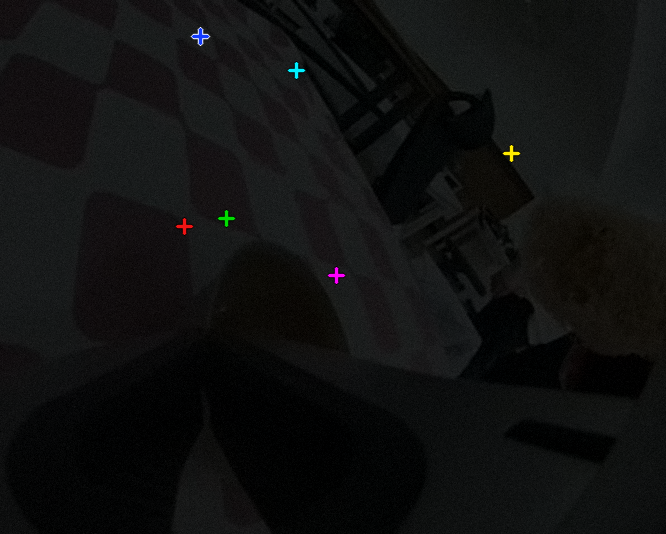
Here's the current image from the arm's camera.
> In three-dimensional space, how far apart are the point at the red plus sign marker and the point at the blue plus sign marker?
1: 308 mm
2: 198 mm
1: 308 mm
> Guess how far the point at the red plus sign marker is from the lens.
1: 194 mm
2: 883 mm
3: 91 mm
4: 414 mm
1: 194 mm
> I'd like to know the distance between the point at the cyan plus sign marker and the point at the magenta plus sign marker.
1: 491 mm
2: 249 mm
1: 491 mm
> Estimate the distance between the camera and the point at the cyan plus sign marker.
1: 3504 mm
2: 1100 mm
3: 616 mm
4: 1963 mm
3: 616 mm
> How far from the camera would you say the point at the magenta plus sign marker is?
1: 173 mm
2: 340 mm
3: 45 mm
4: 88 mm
2: 340 mm
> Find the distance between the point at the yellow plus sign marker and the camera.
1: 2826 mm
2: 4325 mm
2: 4325 mm
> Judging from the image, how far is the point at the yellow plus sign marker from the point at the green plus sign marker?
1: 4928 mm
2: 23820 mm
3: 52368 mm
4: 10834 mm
1: 4928 mm
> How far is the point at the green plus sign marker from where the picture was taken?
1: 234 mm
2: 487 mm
1: 234 mm
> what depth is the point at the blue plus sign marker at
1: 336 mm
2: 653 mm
1: 336 mm
